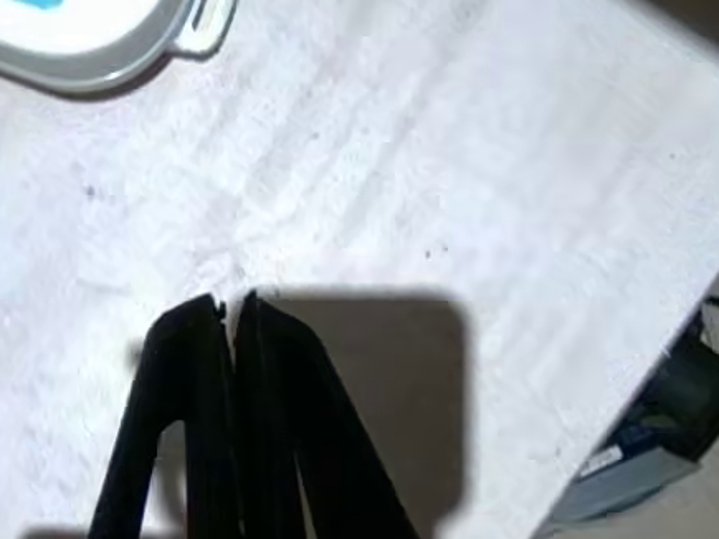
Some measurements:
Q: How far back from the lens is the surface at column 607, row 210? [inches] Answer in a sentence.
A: The surface at column 607, row 210 sits 9.3 inches from the camera.
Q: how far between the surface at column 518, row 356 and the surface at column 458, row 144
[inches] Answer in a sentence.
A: Going straight from the surface at column 518, row 356 to the surface at column 458, row 144 covers 1.8 inches.
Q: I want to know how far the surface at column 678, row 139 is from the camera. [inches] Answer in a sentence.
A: The image puts the surface at column 678, row 139 at a depth of 9.4 inches.
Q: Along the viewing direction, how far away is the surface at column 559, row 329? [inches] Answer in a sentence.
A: Along the camera's viewing axis, the surface at column 559, row 329 is 9.2 inches out.
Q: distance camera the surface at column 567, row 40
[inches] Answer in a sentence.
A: Along the camera's viewing axis, the surface at column 567, row 40 is 9.4 inches out.
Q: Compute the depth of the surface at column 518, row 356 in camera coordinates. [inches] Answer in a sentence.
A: From the viewpoint of this photo, the surface at column 518, row 356 is 9.1 inches away.
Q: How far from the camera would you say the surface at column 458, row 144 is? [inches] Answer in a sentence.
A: The distance from the camera to the surface at column 458, row 144 is 9.3 inches.
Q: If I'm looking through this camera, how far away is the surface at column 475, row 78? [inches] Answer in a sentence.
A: The surface at column 475, row 78 is at a depth of 9.3 inches.
